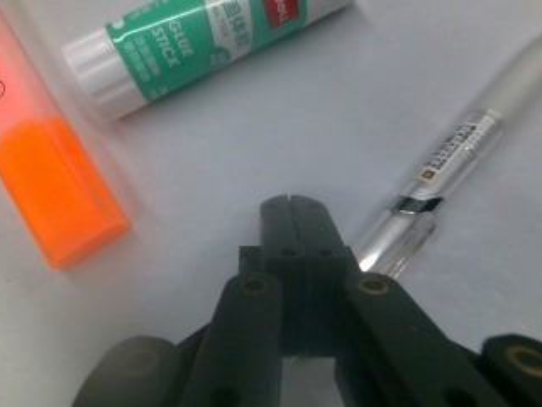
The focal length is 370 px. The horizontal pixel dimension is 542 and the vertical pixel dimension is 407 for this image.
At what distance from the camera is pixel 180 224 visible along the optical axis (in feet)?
0.373

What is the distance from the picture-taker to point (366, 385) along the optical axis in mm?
64

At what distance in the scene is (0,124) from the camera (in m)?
0.105

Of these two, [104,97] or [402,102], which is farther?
[402,102]

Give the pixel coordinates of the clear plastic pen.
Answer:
[475, 144]

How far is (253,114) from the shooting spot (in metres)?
0.121

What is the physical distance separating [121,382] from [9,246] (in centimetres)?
8.5

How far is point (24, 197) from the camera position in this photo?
0.330 feet

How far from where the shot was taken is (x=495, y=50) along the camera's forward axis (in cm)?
12.7

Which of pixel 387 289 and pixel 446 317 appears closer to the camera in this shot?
pixel 387 289

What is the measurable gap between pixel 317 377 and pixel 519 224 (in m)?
0.077

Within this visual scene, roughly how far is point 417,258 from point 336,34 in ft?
0.261

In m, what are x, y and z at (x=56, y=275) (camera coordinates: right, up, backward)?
(-0.066, -0.022, -0.110)

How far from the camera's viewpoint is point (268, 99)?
0.402 ft

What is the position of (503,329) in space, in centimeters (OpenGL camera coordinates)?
(6.7, -3.6, -10.8)

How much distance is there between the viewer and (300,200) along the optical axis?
0.111 metres

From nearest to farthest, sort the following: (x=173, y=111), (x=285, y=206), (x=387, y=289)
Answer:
(x=387, y=289), (x=285, y=206), (x=173, y=111)

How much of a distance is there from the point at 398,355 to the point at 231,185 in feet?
0.244
